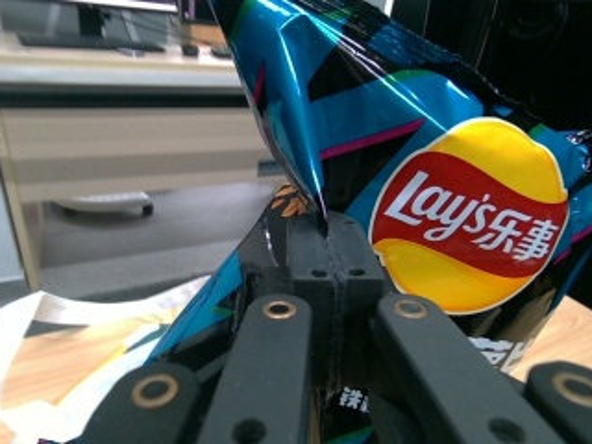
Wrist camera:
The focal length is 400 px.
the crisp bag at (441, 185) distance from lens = 115mm
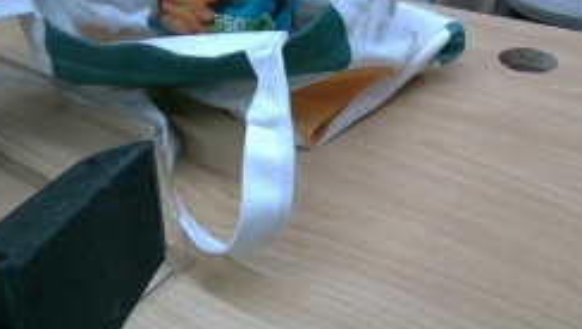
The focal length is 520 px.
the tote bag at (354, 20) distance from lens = 310mm
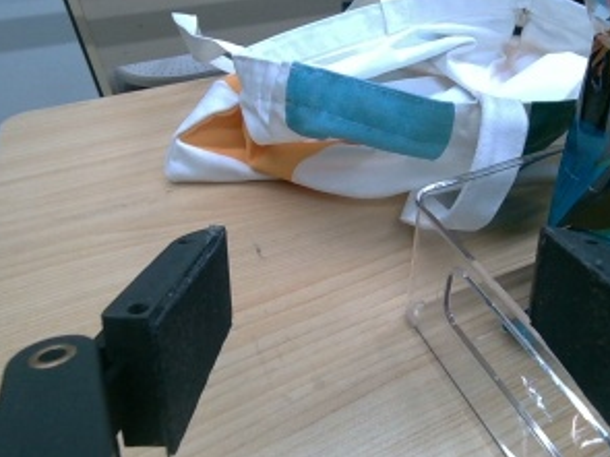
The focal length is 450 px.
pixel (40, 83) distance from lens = 1242mm
